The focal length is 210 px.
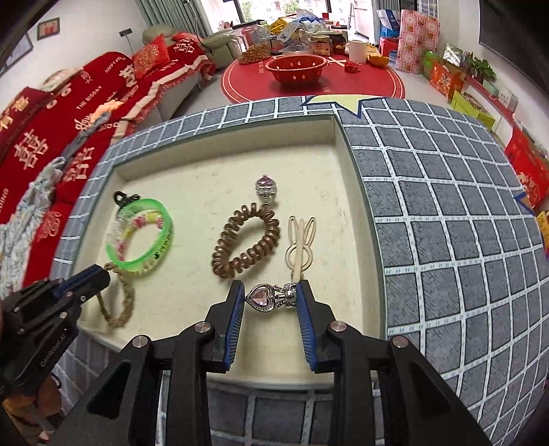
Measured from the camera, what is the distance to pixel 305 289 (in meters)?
0.108

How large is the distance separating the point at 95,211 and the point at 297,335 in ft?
0.870

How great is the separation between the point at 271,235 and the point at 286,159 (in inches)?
3.51

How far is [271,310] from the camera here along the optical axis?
0.126m

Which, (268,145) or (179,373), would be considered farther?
(268,145)

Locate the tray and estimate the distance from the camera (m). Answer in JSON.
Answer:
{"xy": [357, 178], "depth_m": 0.137}

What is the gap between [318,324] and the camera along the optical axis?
0.081m

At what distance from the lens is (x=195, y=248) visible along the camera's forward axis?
16.9 cm

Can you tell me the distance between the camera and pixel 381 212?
154mm

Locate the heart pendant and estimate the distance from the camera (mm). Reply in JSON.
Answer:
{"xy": [263, 298], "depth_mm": 127}

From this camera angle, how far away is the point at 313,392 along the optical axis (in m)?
0.106

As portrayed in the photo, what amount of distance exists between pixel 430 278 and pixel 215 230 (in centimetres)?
17.7

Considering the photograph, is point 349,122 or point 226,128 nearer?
point 226,128

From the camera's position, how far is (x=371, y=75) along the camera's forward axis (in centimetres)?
49.5

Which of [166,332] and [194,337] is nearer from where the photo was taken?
[194,337]

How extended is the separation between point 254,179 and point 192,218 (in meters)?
0.068

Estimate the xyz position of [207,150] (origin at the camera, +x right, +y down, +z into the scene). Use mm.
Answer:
(-67, -91, 210)

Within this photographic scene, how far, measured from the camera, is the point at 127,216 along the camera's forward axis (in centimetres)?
18.4

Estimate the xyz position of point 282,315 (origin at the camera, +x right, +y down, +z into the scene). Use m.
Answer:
(0.009, 0.054, 0.133)
